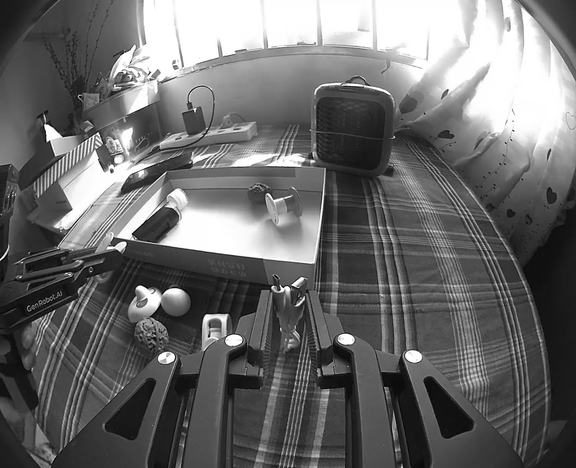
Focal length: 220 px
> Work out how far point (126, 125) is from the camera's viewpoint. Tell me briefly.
The estimated depth of point (126, 125) from the camera is 45.3 centimeters.
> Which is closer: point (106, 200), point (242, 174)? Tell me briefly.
Between point (106, 200) and point (242, 174), the one more in the foreground is point (242, 174).
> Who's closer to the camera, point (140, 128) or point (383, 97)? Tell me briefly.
Between point (383, 97) and point (140, 128), the nearer to the camera turns out to be point (383, 97).
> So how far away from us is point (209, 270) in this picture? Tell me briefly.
Relative to the camera, point (209, 270) sits at a depth of 18.9 centimeters.
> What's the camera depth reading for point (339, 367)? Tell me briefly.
The depth of point (339, 367) is 6.9 centimeters.
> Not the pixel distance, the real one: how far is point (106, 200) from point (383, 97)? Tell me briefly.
Going straight from point (106, 200) to point (383, 97) covers 51.7 centimeters.
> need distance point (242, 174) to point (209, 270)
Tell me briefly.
A straight line from point (242, 174) to point (209, 270) would be 14.5 centimeters long.
